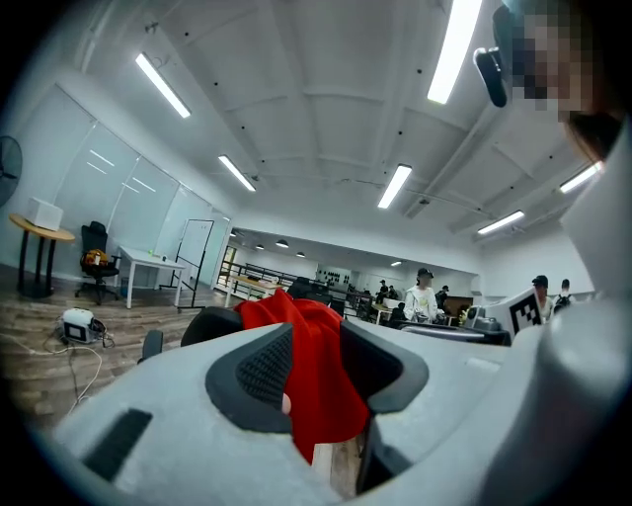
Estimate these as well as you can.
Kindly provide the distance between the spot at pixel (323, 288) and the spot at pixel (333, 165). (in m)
Looks like 2.875m.
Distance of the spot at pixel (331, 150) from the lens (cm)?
Roughly 291.3cm from the viewpoint.
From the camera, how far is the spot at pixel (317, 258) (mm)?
The camera is 5026mm from the spot at pixel (317, 258).
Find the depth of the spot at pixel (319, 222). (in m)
4.317m.
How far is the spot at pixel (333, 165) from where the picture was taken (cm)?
I'd estimate 334.9cm.
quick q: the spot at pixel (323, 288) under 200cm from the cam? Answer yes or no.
No.
